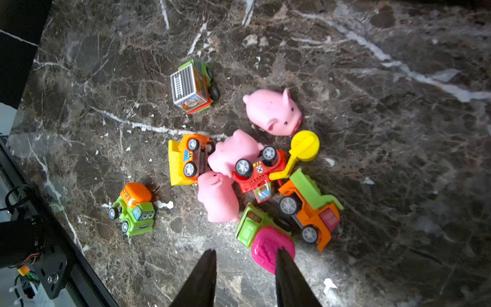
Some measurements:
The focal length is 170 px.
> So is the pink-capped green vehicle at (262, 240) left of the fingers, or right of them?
Right.
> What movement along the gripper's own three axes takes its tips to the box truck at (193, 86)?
Left by 4.6 centimetres, up by 7.2 centimetres, forward by 10.0 centimetres.
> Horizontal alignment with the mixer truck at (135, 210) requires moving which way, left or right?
Left.
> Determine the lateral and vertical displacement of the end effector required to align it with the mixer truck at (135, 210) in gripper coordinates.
Left by 11.6 centimetres, down by 4.2 centimetres.
